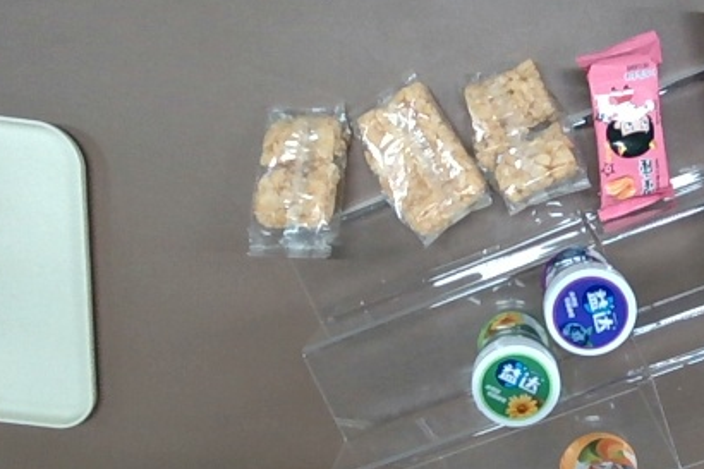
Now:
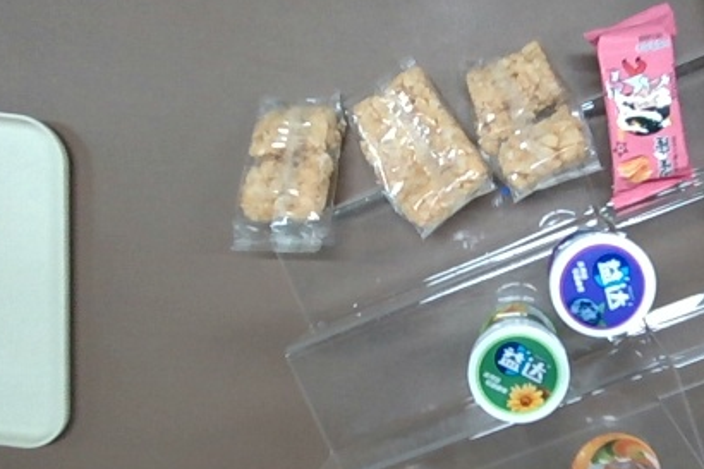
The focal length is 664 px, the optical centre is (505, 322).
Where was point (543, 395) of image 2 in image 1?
[537, 404]
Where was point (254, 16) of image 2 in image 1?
[260, 27]
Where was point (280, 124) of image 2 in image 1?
[289, 136]
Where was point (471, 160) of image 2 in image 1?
[470, 176]
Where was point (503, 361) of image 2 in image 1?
[503, 375]
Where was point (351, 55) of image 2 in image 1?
[354, 67]
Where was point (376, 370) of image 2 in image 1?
[381, 358]
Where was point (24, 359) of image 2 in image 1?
[51, 348]
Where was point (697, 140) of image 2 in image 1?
[679, 153]
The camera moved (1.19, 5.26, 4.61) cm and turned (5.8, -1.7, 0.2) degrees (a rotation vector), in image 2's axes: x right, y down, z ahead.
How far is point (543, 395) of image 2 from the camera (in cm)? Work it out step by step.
Same point in image 1: (537, 404)
Lens distortion: small
Without the rotation = (537, 404) rotated by (-5.8, 1.7, -0.2) degrees = (558, 473)
Shift in y = 473 − 395 = 78 px
Pixels from centre = 473 − 322 = 151 px
Depth = (focal length × move down − pixels from centre × move ahead) / shift = (664 × 5.26 − 151 × 4.61) / 78 = (3492.64 − 696.11) / 78 = 2796.53 / 78 = 35.9 cm
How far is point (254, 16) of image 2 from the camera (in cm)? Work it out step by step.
Same point in image 1: (260, 27)
Lens distortion: small
Without the rotation = (260, 27) rotated by (-5.8, 1.7, -0.2) degrees = (290, 108)
Shift in y = 108 − 16 = 92 px
Pixels from centre = 108 − 322 = -214 px
Depth = (focal length × move down − pixels from centre × move ahead) / shift = (664 × 5.26 − (-214) × 4.61) / 92 = (3492.64 − (-986.54)) / 92 = 4479.18 / 92 = 48.7 cm
